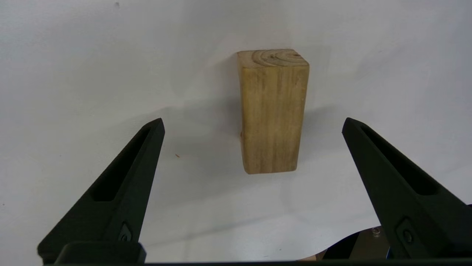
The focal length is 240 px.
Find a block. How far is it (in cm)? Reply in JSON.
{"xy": [273, 69], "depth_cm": 9.8}
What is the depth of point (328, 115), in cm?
15.0
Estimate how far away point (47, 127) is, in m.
0.136
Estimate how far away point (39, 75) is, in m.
0.120
